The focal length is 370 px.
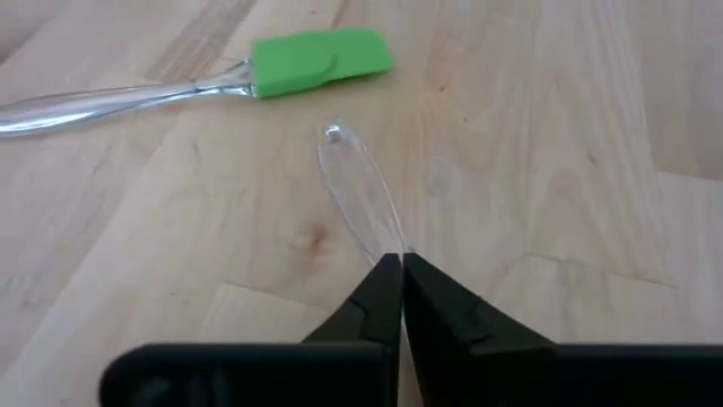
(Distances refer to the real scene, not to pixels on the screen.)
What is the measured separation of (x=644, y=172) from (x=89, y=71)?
8.68 inches

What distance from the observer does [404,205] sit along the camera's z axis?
0.123 meters

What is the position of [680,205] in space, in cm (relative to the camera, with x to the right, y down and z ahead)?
(10.8, 0.0, 12.3)

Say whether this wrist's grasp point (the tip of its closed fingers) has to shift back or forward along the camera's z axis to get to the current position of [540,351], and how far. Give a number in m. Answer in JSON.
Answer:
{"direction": "back", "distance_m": 0.072}

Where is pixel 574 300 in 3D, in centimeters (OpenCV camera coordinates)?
(6.3, 2.8, 10.7)

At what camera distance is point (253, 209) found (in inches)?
4.73

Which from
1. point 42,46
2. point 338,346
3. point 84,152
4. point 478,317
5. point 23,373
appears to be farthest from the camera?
point 42,46

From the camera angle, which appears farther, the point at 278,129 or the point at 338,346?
the point at 278,129

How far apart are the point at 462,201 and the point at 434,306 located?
0.197 feet

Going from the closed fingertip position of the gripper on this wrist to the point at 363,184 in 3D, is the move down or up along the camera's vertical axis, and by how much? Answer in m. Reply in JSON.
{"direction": "up", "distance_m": 0.026}

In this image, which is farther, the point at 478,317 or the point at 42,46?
the point at 42,46

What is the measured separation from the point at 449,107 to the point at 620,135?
65mm

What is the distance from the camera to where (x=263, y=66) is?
14.6 centimetres

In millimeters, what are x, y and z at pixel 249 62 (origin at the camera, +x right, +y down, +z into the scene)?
(-48, -60, 153)

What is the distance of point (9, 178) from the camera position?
0.419 feet

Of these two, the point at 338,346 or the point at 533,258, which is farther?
the point at 533,258

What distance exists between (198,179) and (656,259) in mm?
153

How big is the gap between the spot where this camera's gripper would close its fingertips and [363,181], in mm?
34

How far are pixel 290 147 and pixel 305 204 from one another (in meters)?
0.024

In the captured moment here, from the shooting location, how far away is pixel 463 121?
0.140 m

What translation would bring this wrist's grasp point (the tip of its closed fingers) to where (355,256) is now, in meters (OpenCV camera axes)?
(-0.013, -0.003, 0.004)

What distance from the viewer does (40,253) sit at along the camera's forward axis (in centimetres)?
11.5

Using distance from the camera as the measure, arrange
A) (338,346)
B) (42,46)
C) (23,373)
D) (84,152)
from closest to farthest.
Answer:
(338,346) → (23,373) → (84,152) → (42,46)

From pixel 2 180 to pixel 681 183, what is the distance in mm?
239

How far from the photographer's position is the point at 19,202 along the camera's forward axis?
0.123 metres

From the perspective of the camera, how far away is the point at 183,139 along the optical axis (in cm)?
13.5

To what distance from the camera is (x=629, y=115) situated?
0.141 metres
